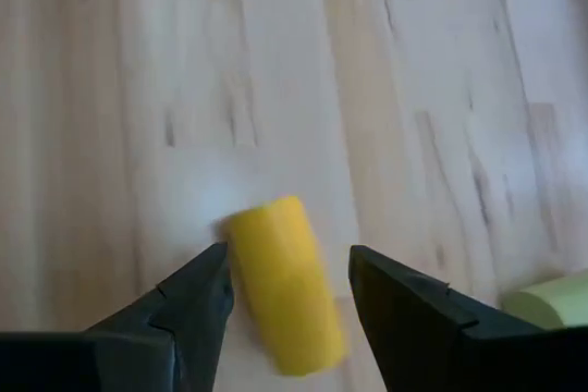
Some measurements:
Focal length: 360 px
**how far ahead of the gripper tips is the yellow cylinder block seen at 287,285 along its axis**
Roughly 1.5cm ahead of the tips.

